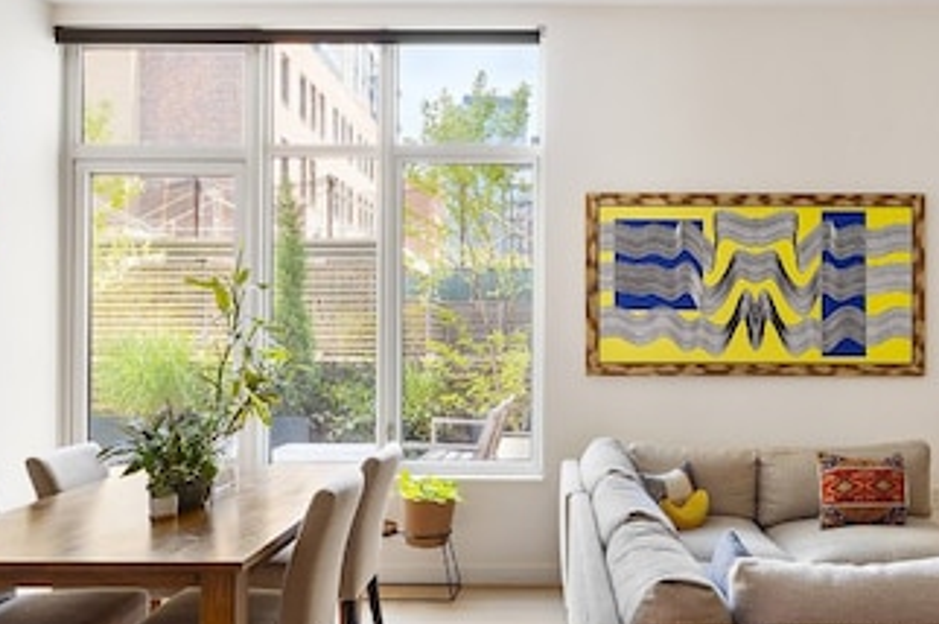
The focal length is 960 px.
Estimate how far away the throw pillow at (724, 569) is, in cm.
248.1
